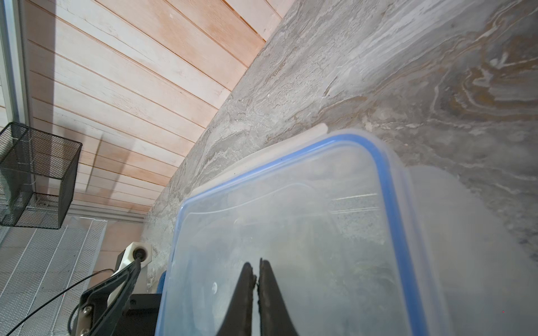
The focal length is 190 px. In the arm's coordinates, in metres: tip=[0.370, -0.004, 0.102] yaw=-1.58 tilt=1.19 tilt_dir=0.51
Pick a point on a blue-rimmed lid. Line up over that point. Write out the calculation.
Blue-rimmed lid: pixel (337, 293)
Where the gripper would land: (354, 272)
Gap right in the picture ~ -0.018 m
Gap up in the picture ~ -0.014 m
Picture right, in the arm's axes = (cos(yaw), sin(yaw)) = (cos(-1.58), sin(-1.58)) = (-0.009, -1.000)
Picture up, in the arm's axes = (-sin(yaw), cos(yaw)) = (1.000, -0.009)
Move = gap right * picture right + gap up * picture up = -0.018 * (-0.009, -1.000) + (-0.014) * (1.000, -0.009) = (-0.014, 0.018) m
New position = tip + move = (0.370, -0.004) + (-0.014, 0.018) = (0.356, 0.014) m
Distance to move = sqrt((-0.014)**2 + 0.018**2) = 0.023 m
Lined up before moving (within 0.02 m)? 0.023 >= 0.02, so no
